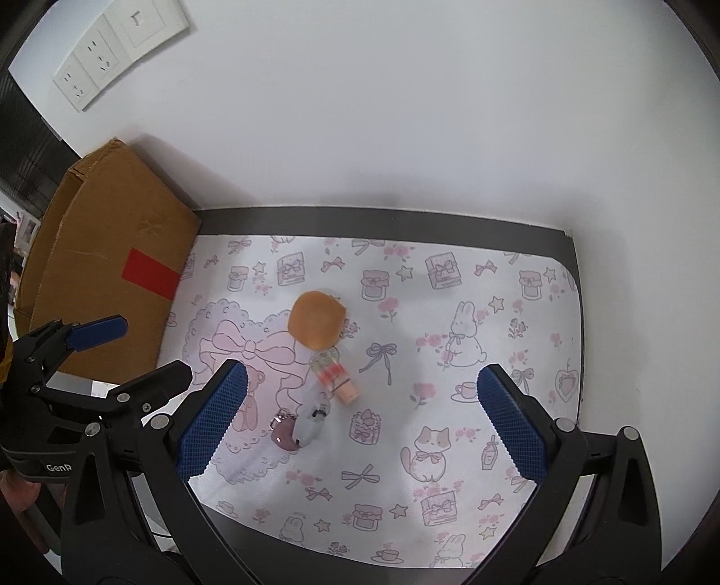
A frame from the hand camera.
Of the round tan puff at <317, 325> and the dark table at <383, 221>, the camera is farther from the dark table.
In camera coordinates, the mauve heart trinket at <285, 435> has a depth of 24.6 centimeters.
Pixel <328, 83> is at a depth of 18.1 centimeters.
